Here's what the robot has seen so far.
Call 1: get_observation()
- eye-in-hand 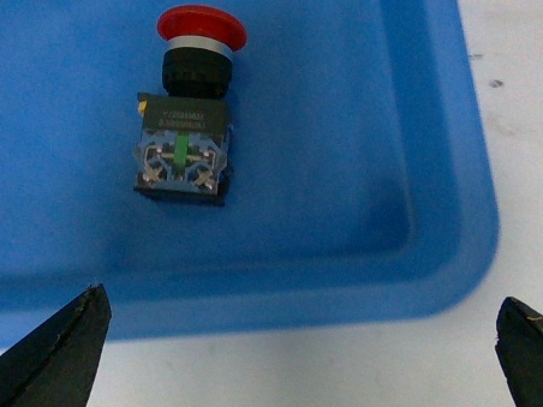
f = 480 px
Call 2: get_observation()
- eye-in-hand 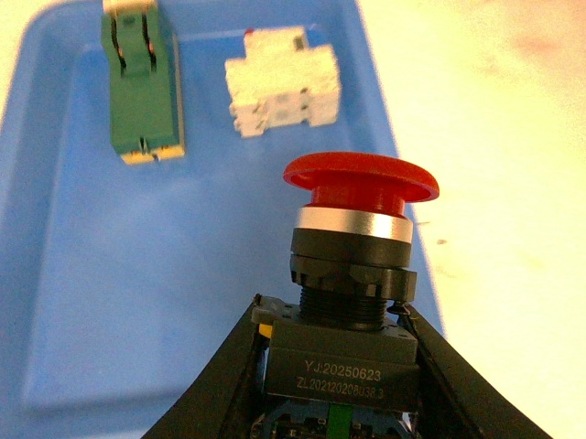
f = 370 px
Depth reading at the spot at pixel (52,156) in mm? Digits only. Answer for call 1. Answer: 209
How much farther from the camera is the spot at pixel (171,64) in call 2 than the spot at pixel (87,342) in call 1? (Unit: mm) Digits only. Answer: 171
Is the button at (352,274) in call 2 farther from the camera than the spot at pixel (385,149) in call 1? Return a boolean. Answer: False
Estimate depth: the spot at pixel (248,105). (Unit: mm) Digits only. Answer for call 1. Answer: 214
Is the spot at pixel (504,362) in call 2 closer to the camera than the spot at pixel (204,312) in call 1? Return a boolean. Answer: False
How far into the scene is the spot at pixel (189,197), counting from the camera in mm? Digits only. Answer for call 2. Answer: 251
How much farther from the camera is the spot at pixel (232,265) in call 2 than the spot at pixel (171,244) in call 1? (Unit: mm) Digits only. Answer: 30
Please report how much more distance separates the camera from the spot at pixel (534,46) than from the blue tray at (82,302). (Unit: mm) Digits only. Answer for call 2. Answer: 94
